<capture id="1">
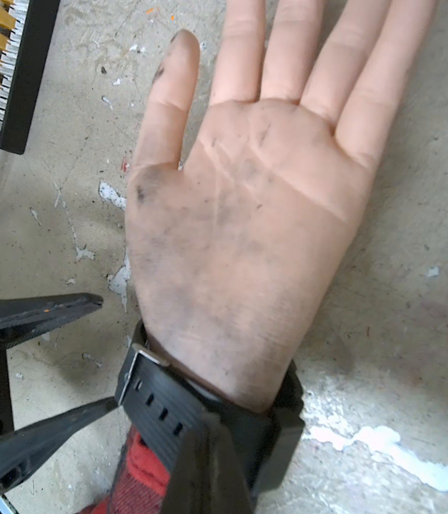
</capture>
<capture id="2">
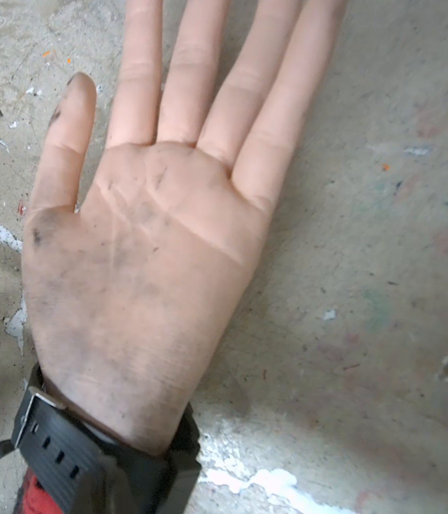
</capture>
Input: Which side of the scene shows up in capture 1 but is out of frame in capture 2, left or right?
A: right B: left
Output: B: left
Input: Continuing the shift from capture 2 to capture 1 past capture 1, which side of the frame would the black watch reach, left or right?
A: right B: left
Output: A: right
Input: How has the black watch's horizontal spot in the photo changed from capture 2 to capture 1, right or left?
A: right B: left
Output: A: right
